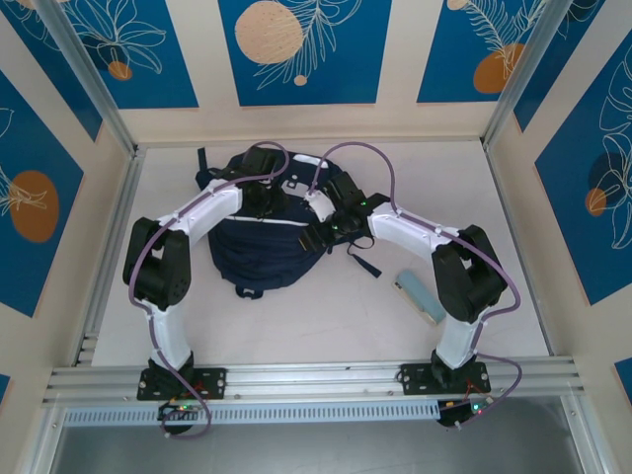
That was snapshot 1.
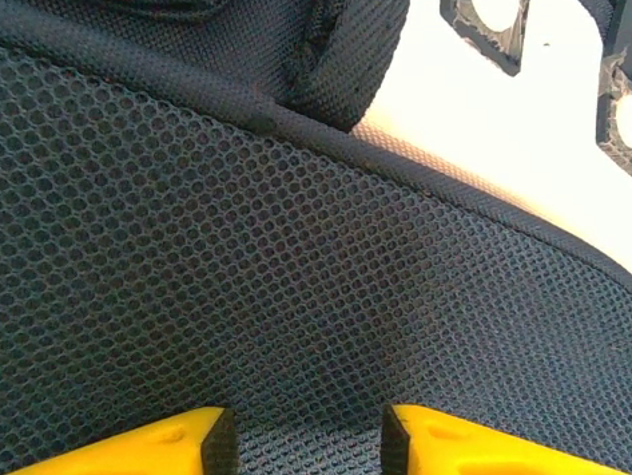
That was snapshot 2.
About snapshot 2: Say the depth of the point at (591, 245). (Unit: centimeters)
11.6
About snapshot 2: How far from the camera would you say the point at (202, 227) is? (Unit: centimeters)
8.3
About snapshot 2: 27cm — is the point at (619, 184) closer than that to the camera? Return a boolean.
True
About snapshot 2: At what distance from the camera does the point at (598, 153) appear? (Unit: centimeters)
13.0
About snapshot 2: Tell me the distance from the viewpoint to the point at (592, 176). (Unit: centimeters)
12.7
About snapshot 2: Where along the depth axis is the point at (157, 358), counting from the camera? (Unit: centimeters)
8.3
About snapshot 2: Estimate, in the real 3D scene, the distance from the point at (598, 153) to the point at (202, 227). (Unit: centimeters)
10.0
